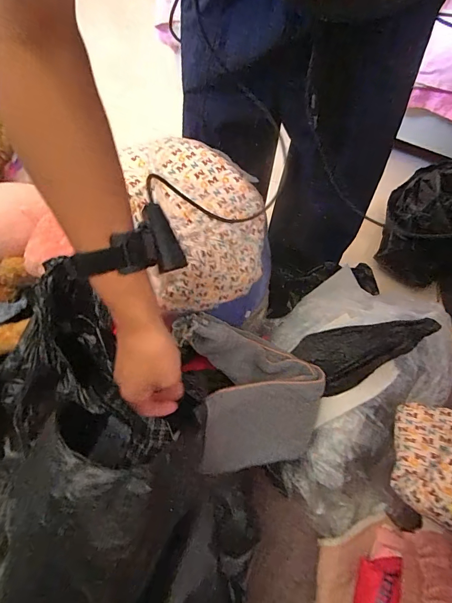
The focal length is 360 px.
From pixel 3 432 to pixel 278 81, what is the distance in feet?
2.24

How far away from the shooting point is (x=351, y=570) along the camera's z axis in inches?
20.63

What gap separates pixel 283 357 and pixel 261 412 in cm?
10.3

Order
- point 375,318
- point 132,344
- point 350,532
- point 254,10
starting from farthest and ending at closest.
point 375,318
point 350,532
point 254,10
point 132,344

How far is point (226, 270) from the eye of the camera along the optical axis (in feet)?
1.61

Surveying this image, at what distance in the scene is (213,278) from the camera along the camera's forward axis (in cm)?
47.9

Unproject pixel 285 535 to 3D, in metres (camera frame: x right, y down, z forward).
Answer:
(0.099, 0.383, 0.575)

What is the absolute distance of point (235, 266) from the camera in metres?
0.50

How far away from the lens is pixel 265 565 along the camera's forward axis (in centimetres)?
56.6

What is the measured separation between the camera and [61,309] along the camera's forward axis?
1.953 feet

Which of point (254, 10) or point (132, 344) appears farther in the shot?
point (254, 10)

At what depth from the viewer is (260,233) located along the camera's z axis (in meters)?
0.53

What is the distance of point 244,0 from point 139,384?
47.7cm

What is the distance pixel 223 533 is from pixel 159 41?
62.00 inches

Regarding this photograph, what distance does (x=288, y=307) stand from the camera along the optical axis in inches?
27.71

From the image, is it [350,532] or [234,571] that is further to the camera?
[350,532]

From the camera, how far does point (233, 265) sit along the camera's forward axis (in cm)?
49.9

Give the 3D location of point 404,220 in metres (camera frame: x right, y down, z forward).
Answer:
(0.521, -0.234, 1.016)

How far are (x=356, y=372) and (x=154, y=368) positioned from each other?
388 millimetres

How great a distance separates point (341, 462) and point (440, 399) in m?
0.20

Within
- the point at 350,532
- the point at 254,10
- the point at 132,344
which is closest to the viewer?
the point at 132,344

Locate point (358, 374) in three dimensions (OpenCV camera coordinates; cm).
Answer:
(22.9, 12.6, 60.1)

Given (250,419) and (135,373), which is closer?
(135,373)
